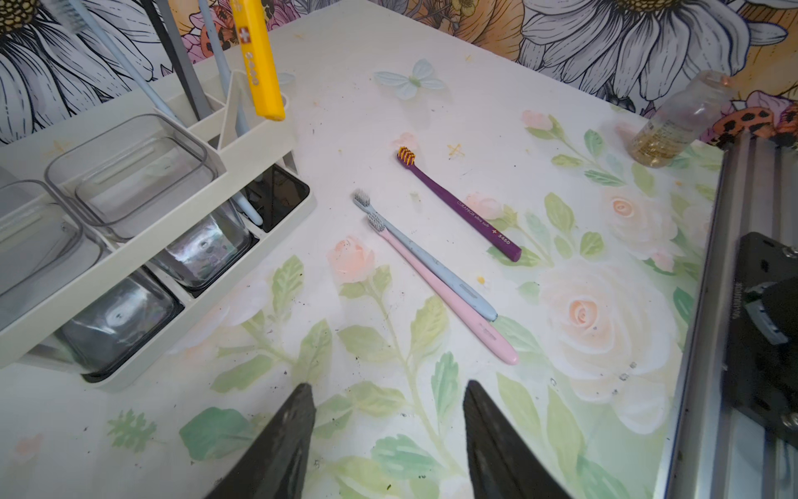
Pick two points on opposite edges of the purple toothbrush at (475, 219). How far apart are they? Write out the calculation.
Real size ~ 17.7 cm
Edges: (400, 153), (519, 258)
Size in the image = sqrt((519 - 400)**2 + (258 - 153)**2) = 159 px
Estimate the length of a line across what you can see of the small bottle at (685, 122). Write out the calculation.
Real size ~ 5.4 cm
Edges: (666, 101), (699, 137)
Size in the image = sqrt((699 - 666)**2 + (137 - 101)**2) = 49 px
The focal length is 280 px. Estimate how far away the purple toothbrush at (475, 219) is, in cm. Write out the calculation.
Depth = focal length * real size / size in the image = 280 * 17.7 / 159 = 31.2 cm
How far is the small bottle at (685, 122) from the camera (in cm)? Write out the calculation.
Depth = focal length * real size / size in the image = 280 * 5.4 / 49 = 30.9 cm
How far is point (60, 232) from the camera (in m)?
0.164
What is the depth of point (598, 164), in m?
0.367
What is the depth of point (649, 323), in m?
0.259
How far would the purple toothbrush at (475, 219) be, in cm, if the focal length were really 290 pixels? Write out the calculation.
Depth = focal length * real size / size in the image = 290 * 17.7 / 159 = 32.3 cm
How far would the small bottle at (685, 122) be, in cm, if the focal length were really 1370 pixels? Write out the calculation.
Depth = focal length * real size / size in the image = 1370 * 5.4 / 49 = 151.0 cm
